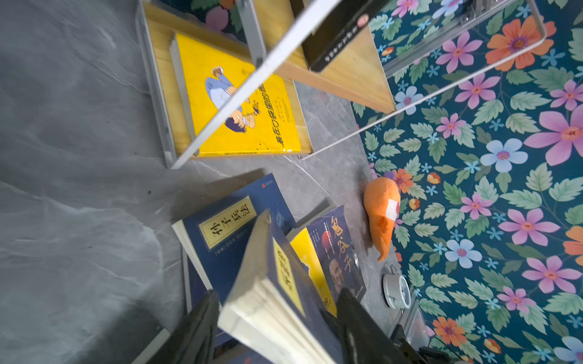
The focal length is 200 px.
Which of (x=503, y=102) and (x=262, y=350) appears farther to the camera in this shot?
(x=503, y=102)

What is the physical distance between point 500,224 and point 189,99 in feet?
2.796

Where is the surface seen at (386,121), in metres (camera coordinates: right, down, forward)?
(0.405, -0.222, 0.773)

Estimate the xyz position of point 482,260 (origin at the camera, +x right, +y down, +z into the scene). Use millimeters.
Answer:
(625, 219, 626)

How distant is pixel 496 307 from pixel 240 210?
2.757 feet

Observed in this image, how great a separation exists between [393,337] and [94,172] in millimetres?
722

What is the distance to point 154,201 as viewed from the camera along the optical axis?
24.6 cm

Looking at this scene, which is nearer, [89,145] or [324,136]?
[89,145]

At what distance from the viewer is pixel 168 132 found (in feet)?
0.800

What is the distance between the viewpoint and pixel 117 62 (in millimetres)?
256

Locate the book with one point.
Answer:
[277, 284]

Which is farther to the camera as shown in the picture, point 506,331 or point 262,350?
point 506,331

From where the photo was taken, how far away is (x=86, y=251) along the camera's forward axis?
0.195 metres

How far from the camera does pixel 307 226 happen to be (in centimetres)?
40.8

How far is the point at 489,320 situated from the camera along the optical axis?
0.626 m

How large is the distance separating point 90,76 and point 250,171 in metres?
0.227

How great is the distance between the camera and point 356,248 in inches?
21.58

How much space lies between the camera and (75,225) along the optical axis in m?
0.195
